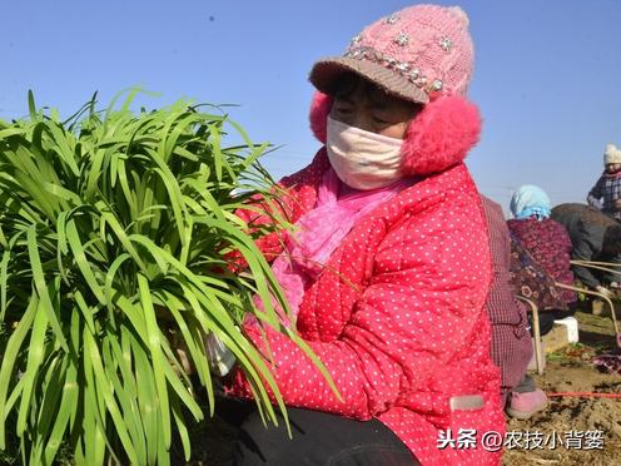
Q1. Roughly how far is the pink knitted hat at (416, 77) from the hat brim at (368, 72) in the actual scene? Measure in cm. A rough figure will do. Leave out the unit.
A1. 8

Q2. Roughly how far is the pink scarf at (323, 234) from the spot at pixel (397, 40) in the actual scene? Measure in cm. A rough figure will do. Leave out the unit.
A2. 32

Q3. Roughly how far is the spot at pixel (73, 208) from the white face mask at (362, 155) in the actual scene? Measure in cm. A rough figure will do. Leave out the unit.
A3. 51

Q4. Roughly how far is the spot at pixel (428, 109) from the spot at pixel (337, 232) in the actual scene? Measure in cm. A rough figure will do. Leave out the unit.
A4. 23

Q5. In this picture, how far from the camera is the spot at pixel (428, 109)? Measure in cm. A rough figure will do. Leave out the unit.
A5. 138

